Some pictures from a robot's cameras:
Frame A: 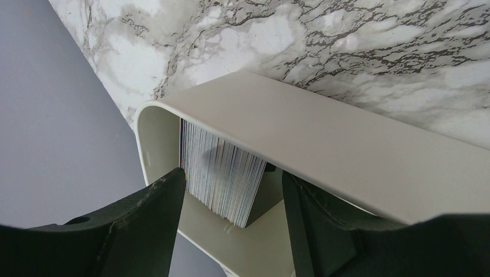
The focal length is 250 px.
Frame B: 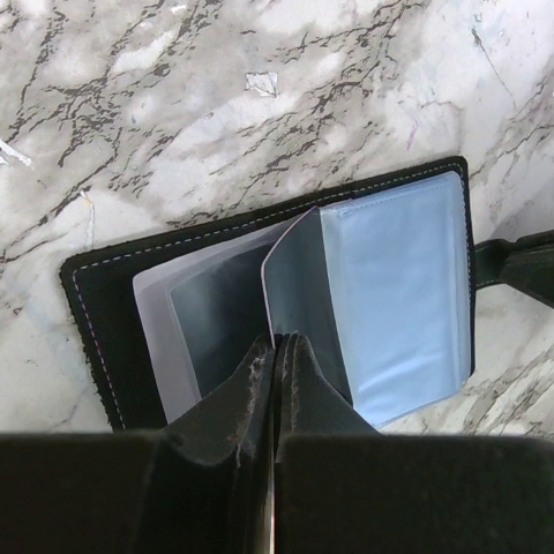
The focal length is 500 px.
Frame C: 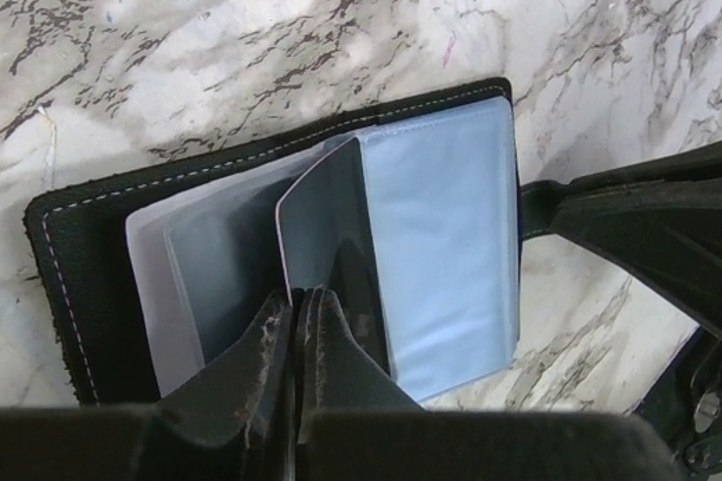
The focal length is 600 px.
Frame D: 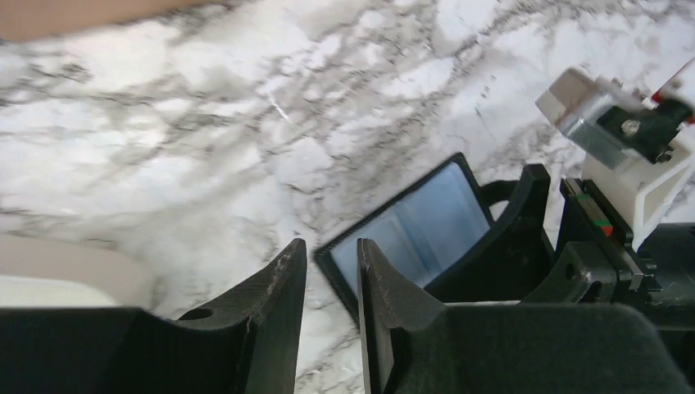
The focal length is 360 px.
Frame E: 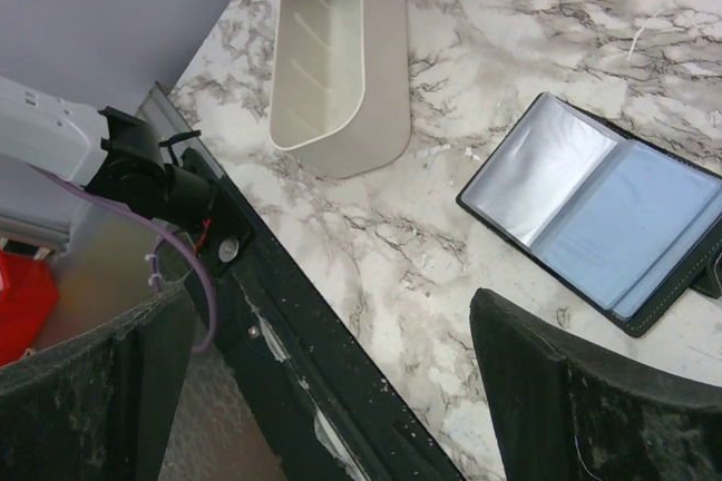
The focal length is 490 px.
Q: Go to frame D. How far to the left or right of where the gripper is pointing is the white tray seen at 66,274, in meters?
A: left by 0.167m
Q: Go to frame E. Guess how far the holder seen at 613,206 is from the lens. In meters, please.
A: 0.300m
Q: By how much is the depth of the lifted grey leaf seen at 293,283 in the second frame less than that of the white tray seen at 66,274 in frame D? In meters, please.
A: 0.042m
